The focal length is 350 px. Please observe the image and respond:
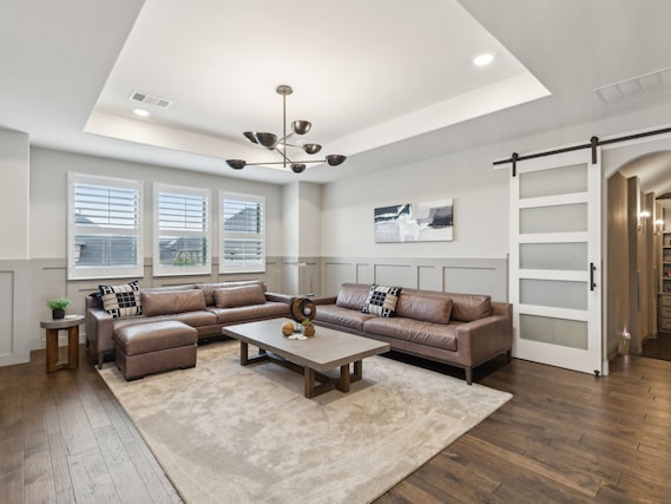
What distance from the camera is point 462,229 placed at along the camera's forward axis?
4.96 m

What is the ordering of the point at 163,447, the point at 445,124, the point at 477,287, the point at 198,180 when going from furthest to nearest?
1. the point at 198,180
2. the point at 477,287
3. the point at 445,124
4. the point at 163,447

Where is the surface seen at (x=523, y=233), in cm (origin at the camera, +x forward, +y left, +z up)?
(434, -227, 23)

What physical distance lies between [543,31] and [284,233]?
5.55 m

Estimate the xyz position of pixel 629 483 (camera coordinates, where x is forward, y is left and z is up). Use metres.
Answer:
(2.04, -1.66, -1.31)

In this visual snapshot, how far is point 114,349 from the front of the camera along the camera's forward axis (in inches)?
156

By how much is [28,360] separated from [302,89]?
4.47 metres

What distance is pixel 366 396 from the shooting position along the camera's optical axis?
320 cm

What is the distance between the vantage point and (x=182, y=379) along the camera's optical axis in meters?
3.59

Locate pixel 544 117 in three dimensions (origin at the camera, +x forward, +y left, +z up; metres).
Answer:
(3.73, -2.17, 1.40)

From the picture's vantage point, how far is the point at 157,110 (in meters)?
4.14

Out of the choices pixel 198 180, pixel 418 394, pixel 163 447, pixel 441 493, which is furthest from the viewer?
pixel 198 180

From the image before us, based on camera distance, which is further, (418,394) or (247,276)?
(247,276)

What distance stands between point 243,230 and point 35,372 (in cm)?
368

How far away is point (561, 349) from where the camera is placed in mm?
4022

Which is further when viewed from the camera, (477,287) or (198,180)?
(198,180)

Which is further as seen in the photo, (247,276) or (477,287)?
(247,276)

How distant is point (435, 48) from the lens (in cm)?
293

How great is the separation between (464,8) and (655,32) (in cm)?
128

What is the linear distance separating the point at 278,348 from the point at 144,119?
341 centimetres

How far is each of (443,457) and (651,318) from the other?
5.52 metres

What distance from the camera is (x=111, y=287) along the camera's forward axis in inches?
184

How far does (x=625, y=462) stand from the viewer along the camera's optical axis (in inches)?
88.2
